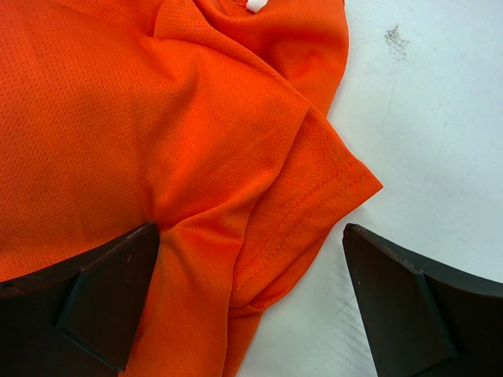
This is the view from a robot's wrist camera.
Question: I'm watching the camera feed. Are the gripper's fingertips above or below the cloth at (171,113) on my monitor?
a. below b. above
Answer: a

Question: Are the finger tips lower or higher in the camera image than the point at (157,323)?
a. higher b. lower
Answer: a

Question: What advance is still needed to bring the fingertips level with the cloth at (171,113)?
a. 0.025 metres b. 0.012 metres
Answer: a

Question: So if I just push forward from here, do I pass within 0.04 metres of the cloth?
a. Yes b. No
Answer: b

